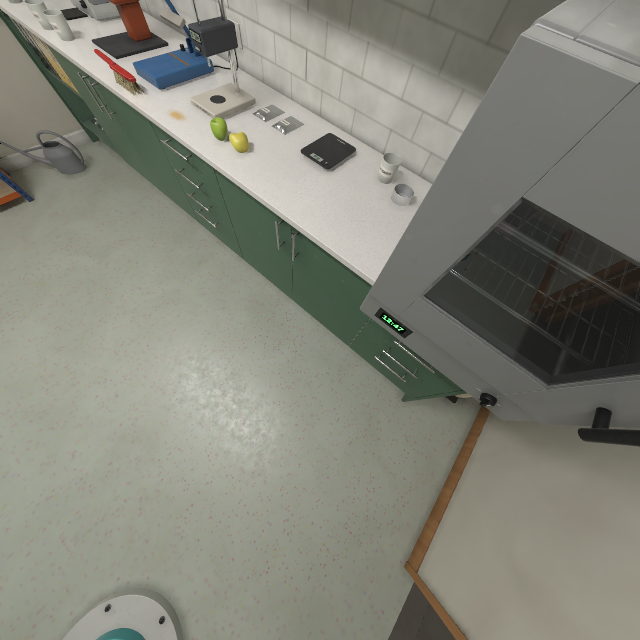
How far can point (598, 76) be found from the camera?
0.183m

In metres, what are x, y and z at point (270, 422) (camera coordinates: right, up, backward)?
(-0.306, -0.634, -1.388)

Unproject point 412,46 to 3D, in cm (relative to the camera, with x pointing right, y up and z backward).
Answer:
(31.6, 93.5, -76.7)

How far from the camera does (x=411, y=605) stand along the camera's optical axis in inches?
44.36

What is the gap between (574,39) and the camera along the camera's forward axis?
200 mm

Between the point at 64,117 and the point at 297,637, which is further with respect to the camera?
the point at 64,117

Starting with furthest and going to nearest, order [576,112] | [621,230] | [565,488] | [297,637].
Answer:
[297,637], [565,488], [621,230], [576,112]

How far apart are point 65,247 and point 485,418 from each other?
10.687 feet

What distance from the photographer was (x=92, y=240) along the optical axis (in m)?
1.773

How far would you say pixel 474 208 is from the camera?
30.4 centimetres

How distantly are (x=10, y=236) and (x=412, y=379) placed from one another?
306.2 centimetres

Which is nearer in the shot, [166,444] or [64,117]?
[166,444]

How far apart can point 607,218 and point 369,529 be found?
1.601 m

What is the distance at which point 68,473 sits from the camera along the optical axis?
119.8 cm

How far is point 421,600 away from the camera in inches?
44.79

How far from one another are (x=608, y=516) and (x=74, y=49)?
3018 mm

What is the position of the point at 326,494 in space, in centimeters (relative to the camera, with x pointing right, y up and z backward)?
(3.7, -98.9, -127.2)

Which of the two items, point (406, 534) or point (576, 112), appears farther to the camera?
point (406, 534)

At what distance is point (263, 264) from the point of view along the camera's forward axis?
4.801ft

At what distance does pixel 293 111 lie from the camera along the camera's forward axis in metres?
1.141

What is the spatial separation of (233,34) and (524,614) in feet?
7.701

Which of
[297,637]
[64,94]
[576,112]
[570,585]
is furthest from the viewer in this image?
[64,94]

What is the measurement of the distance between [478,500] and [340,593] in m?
0.828
